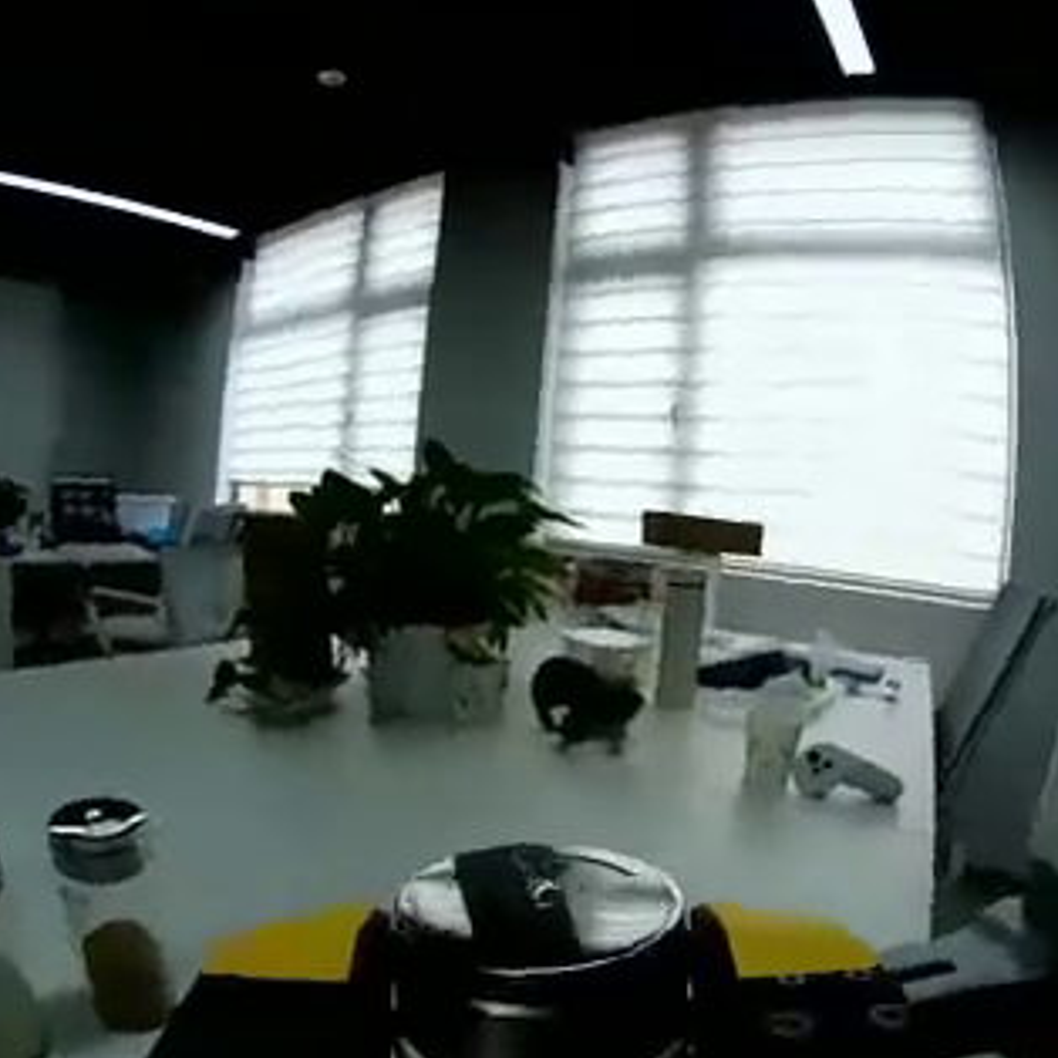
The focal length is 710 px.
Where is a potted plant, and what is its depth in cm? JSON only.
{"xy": [439, 564], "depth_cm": 89.0}
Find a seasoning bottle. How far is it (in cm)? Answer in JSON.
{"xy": [96, 833], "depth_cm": 27.6}
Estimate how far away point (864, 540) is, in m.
2.127
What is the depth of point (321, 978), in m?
0.089
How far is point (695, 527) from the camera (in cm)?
175.5
